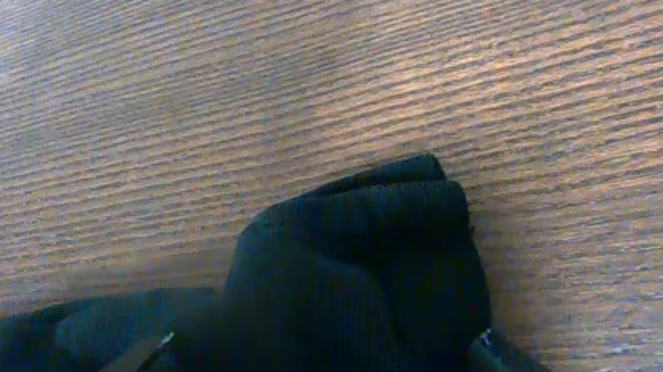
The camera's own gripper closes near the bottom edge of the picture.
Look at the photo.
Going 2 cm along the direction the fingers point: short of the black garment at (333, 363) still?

no

